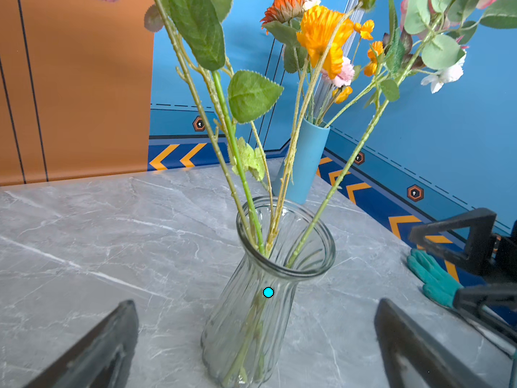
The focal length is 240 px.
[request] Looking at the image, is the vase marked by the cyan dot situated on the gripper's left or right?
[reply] right
